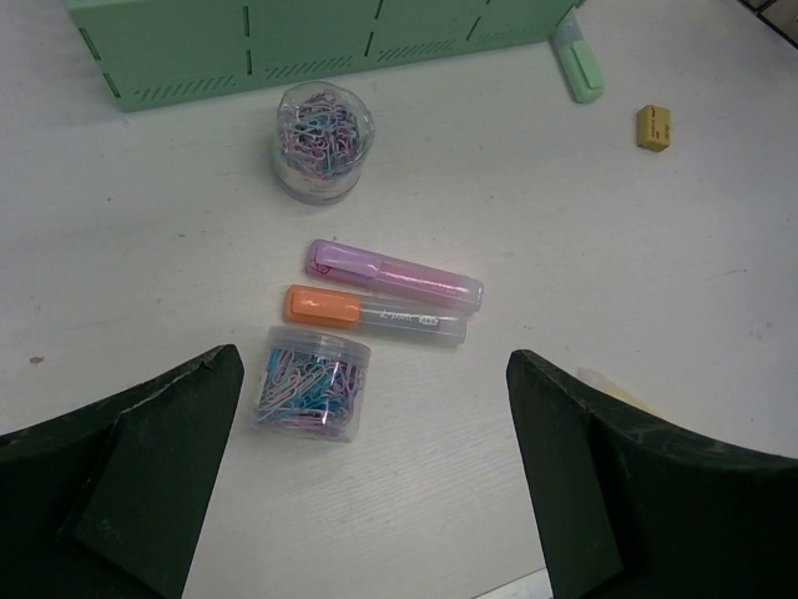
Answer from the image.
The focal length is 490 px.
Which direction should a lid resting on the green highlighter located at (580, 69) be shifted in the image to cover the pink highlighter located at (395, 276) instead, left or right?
left
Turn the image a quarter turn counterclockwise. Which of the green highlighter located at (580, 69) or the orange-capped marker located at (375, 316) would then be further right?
the orange-capped marker
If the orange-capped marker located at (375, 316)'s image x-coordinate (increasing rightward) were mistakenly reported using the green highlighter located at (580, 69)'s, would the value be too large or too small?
too large
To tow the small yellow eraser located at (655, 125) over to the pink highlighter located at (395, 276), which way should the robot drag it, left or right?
left
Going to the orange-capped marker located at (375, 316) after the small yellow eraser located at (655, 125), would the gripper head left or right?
left
